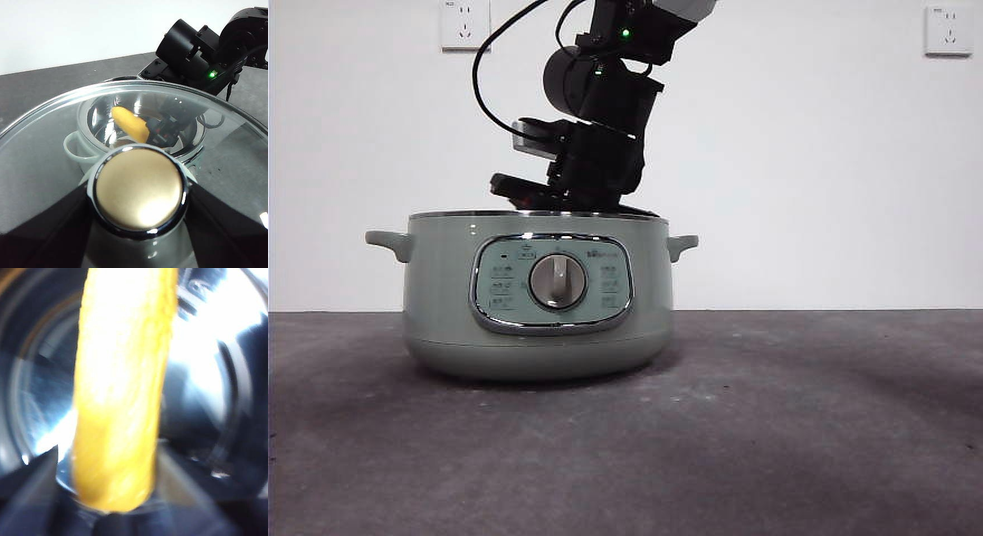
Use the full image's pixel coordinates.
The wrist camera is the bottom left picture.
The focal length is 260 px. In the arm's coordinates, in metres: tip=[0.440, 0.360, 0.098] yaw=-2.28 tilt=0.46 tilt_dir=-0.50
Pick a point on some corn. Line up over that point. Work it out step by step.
Corn: at (121, 381)
Where the gripper would land: (113, 458)
Gap right in the image: about 0.005 m
Gap up in the image: about 0.034 m
Image right, in the arm's axes = (cos(yaw), sin(yaw)) = (cos(-2.28), sin(-2.28)) = (-0.651, -0.759)
Image up, in the arm's axes = (-sin(yaw), cos(yaw)) = (0.759, -0.651)
Move = gap right * image right + gap up * image up = 0.005 * (-0.651, -0.759) + 0.034 * (0.759, -0.651) = (0.023, -0.026) m
New position = tip + move = (0.440, 0.360) + (0.023, -0.026) = (0.463, 0.334) m
Distance to move = sqrt(0.023^2 + (-0.026)^2) = 0.035 m
Already lined up (within 0.02 m)? 0.035 >= 0.02, so no
